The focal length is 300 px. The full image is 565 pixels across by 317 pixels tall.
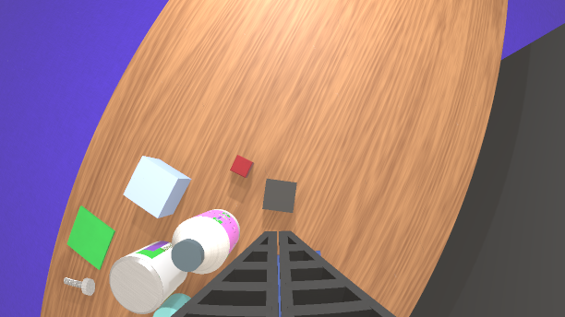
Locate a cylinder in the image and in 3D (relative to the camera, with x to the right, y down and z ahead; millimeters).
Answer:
[169,308], at (-151, 200, 343)

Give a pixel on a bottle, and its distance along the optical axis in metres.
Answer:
(204,241), 0.278 metres

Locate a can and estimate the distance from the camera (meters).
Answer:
(145, 277), 0.295 meters

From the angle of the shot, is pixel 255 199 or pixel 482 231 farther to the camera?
pixel 482 231

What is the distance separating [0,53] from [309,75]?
6.435 ft

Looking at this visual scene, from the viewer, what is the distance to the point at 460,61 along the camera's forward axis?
43.6cm

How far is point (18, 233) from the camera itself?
3.491 feet

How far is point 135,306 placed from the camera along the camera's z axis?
0.292 metres

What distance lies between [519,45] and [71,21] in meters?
2.392

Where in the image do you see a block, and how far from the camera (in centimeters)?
(279, 195), 37.5 centimeters

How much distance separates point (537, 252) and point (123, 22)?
163.7 cm

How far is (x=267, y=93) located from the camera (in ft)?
1.396

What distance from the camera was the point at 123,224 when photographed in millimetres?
407

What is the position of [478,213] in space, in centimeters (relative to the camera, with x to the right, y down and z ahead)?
(46.4, 12.9, 58.9)

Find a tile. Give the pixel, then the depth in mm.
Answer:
[90, 237], 399 mm

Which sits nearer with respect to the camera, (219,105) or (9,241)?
(219,105)

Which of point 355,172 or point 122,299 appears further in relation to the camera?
point 355,172

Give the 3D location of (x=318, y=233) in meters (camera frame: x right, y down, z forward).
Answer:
(0.050, 0.107, 0.410)

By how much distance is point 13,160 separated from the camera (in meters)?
1.093

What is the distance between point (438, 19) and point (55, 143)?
1.503 metres

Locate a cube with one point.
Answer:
(242, 166)

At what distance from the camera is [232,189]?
0.414 metres

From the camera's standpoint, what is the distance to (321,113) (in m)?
0.424
